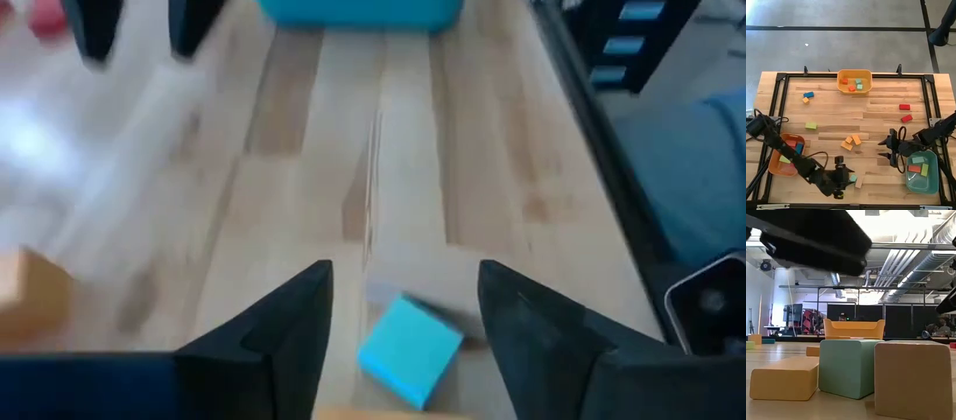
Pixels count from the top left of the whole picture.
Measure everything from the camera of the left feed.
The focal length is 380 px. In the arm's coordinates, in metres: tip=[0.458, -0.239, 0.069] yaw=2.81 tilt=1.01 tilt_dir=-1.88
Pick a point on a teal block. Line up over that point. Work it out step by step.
Teal block: pixel (407, 343)
Where the gripper would land: (406, 333)
Offset right in the image: about -0.001 m
Offset up in the image: about -0.003 m
Image right, in the arm's axes = (cos(yaw), sin(yaw)) = (cos(2.81), sin(2.81)) = (-0.946, 0.326)
Image up, in the arm's axes = (-sin(yaw), cos(yaw)) = (-0.326, -0.946)
Move = offset right * image right + offset up * image up = -0.001 * (-0.946, 0.326) + (-0.003) * (-0.326, -0.946) = (0.002, 0.003) m
Goal = tip + move = (0.458, -0.239) + (0.002, 0.003) = (0.460, -0.236) m
Distance to move = sqrt(0.002^2 + 0.003^2) = 0.004 m
Lined up before the move (within 0.02 m)? 0.004 < 0.02, so yes
